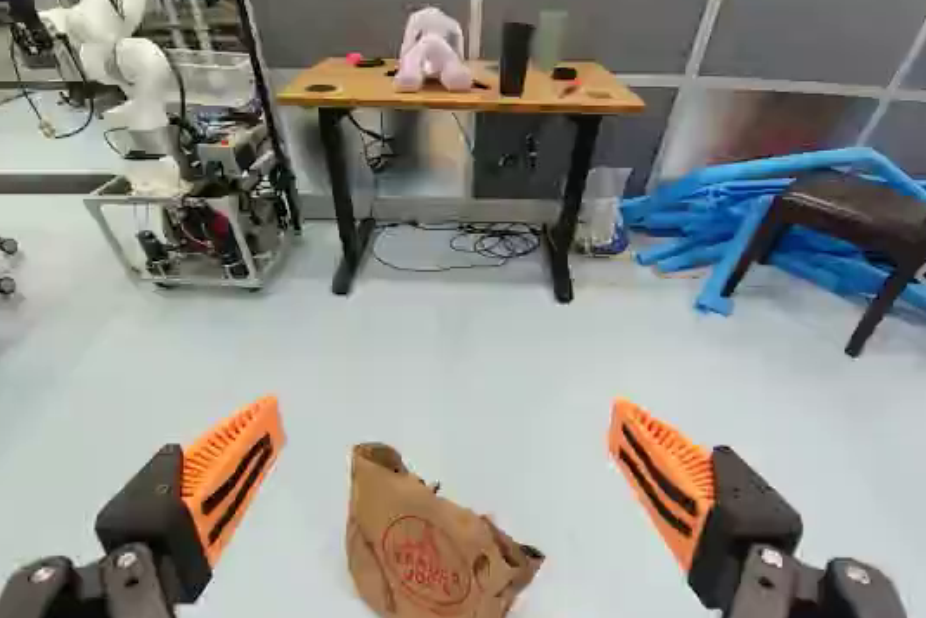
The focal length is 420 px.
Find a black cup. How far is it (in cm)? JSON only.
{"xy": [516, 59], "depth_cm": 118.3}
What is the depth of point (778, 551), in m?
0.110
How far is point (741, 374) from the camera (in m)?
1.323
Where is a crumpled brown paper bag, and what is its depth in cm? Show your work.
Location: (437, 566)
Endpoints: (348, 506), (504, 617)
Size in the image = sqrt((504 - 348)**2 + (617 - 506)**2) = 191 px
Actual size ~ 33.5 cm
Distance = focal length * actual size / size in the image = 420 * 33.5 / 191 = 73.7 cm
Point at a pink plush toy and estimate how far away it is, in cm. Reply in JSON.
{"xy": [433, 51], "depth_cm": 118.3}
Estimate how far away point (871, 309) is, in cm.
135.4
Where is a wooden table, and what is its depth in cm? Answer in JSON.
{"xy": [378, 92], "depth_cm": 123.7}
